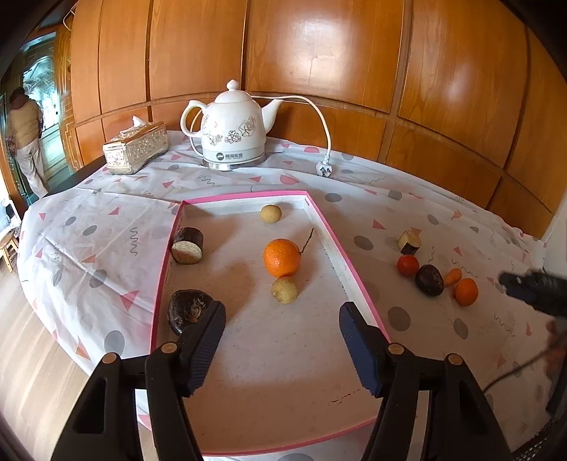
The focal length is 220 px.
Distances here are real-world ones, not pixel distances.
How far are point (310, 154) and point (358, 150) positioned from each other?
12.2 cm

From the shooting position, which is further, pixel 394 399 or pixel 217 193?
pixel 217 193

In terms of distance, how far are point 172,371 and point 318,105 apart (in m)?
0.551

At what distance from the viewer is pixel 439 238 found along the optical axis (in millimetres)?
323

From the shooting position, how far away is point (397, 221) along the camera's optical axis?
34.1 cm

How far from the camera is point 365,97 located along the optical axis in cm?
38.9

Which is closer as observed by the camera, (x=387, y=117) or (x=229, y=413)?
(x=229, y=413)

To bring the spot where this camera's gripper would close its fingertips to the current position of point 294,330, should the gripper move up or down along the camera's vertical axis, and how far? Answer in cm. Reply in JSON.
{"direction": "down", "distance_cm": 4.0}

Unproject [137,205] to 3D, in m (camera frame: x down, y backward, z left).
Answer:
(-0.075, -0.325, 0.259)

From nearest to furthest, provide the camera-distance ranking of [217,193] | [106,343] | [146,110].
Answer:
[106,343] → [217,193] → [146,110]

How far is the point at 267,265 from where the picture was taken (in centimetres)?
20.9

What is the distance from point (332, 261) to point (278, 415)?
173mm

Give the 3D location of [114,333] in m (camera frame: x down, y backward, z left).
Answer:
(0.086, -0.158, 0.167)

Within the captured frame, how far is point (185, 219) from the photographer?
28.1 centimetres

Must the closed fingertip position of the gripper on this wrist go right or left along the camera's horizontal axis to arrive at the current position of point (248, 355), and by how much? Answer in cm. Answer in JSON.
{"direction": "left", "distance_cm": 2.7}

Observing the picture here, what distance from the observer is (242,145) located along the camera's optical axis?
15.95 inches

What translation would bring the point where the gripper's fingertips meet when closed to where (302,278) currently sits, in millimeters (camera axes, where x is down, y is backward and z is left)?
(-1, -99, -23)

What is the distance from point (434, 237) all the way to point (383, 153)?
258 mm

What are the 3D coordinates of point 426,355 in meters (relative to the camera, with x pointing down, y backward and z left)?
(0.112, -0.165, -0.149)

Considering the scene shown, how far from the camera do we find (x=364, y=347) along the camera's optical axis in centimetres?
7.8

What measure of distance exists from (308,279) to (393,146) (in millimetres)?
431

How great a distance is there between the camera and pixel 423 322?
19.6 centimetres

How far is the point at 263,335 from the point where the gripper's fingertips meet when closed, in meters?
0.066

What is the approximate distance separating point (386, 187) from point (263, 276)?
0.352 meters

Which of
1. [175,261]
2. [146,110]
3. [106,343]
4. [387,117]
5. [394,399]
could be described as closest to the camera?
[394,399]

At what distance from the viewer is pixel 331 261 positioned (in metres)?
0.250

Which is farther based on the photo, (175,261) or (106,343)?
(175,261)
